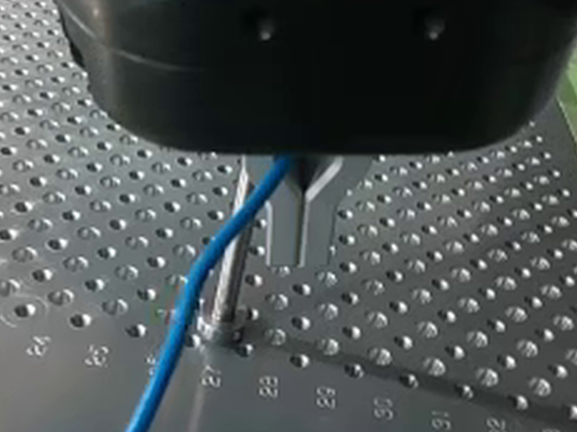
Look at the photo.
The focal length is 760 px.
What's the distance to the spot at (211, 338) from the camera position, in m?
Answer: Close to 0.273 meters.
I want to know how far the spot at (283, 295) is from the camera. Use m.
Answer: Around 0.302 meters.
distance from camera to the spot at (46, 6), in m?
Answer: Maybe 0.491 meters.
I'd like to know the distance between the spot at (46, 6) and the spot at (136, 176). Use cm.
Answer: They're about 20.3 centimeters apart.
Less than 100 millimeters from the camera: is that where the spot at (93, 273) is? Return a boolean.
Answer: False
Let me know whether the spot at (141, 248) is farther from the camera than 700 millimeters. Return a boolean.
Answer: False
